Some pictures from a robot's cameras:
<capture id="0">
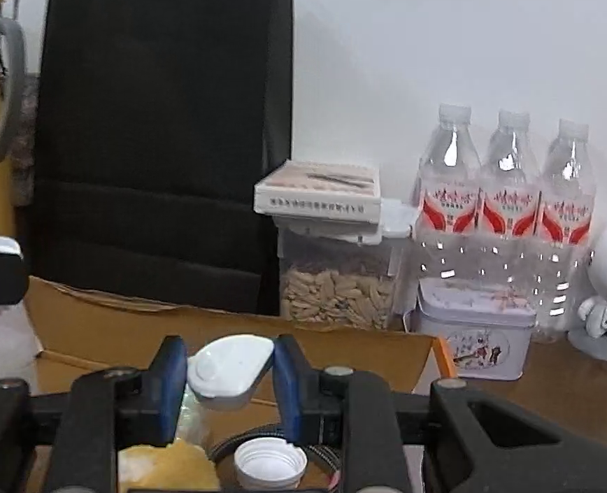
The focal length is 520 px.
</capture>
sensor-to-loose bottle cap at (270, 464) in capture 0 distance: 28cm.
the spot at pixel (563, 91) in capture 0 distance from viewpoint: 49cm.
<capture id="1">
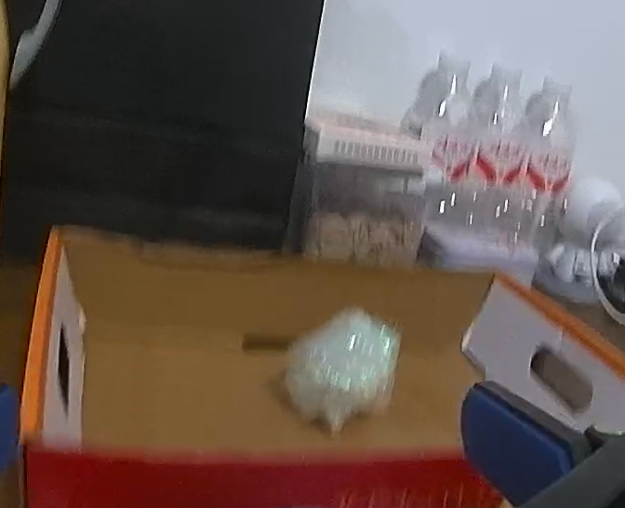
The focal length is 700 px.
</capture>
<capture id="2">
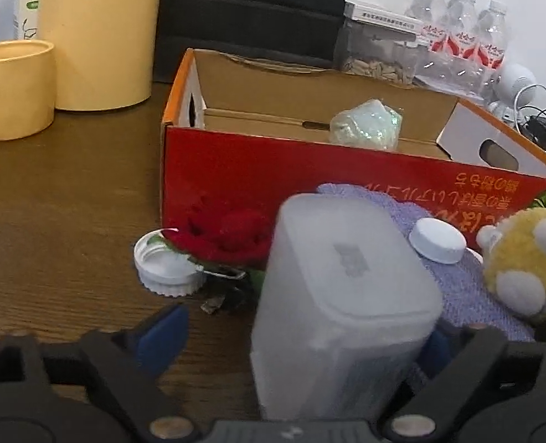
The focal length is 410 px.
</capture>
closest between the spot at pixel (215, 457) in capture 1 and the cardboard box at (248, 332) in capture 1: The spot at pixel (215, 457) in capture 1.
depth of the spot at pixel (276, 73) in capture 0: 45cm.
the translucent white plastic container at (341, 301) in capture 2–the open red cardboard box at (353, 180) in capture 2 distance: 15cm.
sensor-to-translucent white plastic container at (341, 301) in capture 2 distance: 10cm.
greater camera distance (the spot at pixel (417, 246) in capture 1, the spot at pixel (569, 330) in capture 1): The spot at pixel (417, 246) in capture 1.
